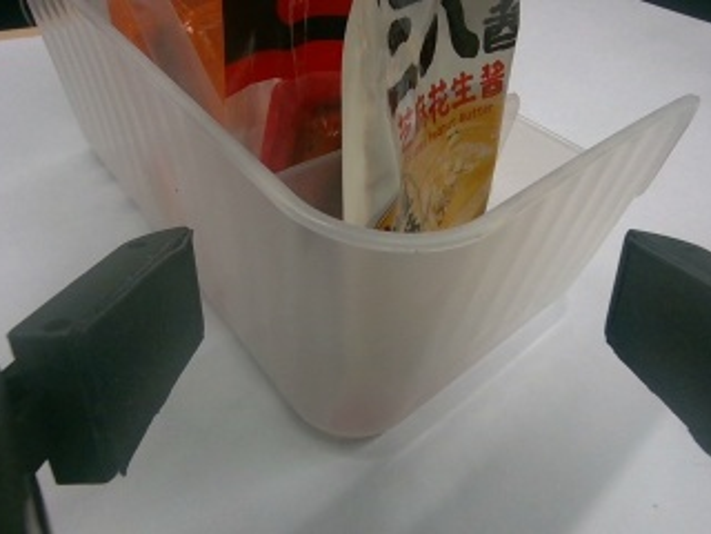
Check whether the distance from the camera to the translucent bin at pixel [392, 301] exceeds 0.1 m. no
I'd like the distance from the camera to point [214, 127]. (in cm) approximately 9.5 cm
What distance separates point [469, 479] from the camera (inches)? approximately 5.5 in
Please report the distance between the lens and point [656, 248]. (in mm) approximately 83 mm
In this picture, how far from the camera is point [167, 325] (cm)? approximately 8.4 cm
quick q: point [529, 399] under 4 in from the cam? no
